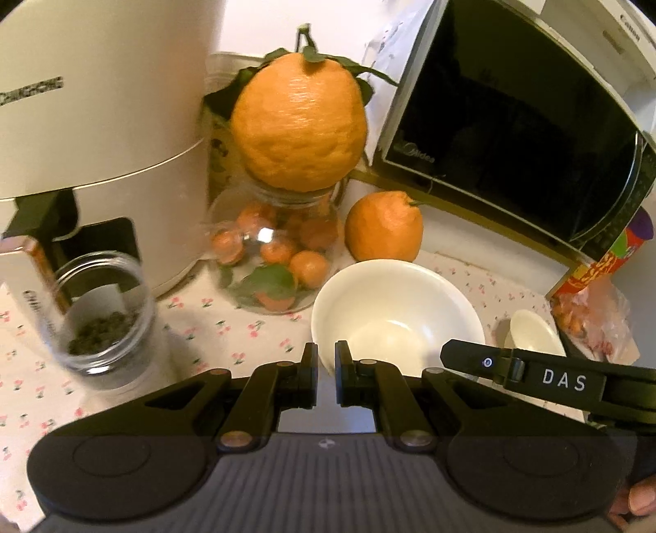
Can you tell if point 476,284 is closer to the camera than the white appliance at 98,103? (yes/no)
No.

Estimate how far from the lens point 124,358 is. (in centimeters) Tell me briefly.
Maybe 12.0 cm.

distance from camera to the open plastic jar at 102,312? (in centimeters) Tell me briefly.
17.0 cm or so.

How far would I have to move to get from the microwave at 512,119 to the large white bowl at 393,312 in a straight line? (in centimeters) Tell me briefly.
That's roughly 26.8 cm.

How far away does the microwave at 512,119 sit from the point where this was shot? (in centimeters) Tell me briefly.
26.4 cm from the camera.

